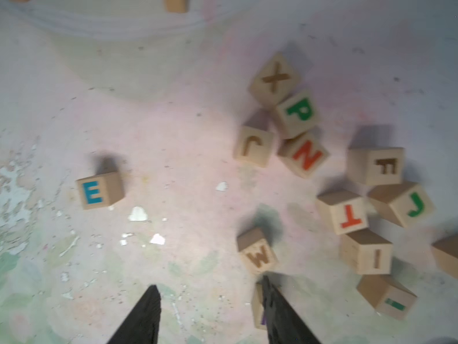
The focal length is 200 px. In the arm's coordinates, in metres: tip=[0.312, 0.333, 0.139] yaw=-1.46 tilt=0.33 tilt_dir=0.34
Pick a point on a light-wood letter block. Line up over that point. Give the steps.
Light-wood letter block: at (390, 298)
Going straight down, the gripper lands at: (216, 211)
Offset right in the picture ≈ 0.173 m
Offset up in the picture ≈ -0.069 m
Picture right, in the arm's axes = (cos(yaw), sin(yaw)) = (cos(-1.46), sin(-1.46)) = (0.111, -0.994)
Picture up, in the arm's axes = (-sin(yaw), cos(yaw)) = (0.994, 0.111)
Move = offset right * picture right + offset up * picture up = 0.173 * (0.111, -0.994) + (-0.069) * (0.994, 0.111) = (-0.049, -0.180) m
Target = tip + move = (0.312, 0.333) + (-0.049, -0.180) = (0.263, 0.153) m
Length of the move = sqrt((-0.049)^2 + (-0.180)^2) = 0.187 m
Lined up before the move (within 0.02 m)? 0.187 >= 0.02, so no
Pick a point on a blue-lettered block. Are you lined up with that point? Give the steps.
Blue-lettered block: at (100, 189)
Going straight down, the gripper lands at: (216, 211)
Offset right in the picture ≈ -0.114 m
Offset up in the picture ≈ 0.027 m
Picture right, in the arm's axes = (cos(yaw), sin(yaw)) = (cos(-1.46), sin(-1.46)) = (0.111, -0.994)
Picture up, in the arm's axes = (-sin(yaw), cos(yaw)) = (0.994, 0.111)
Move = offset right * picture right + offset up * picture up = -0.114 * (0.111, -0.994) + 0.027 * (0.994, 0.111) = (0.014, 0.116) m
Target = tip + move = (0.312, 0.333) + (0.014, 0.116) = (0.326, 0.449) m
Length of the move = sqrt(0.014^2 + 0.116^2) = 0.117 m
Lined up (within 0.02 m)? 0.117 >= 0.02, so no
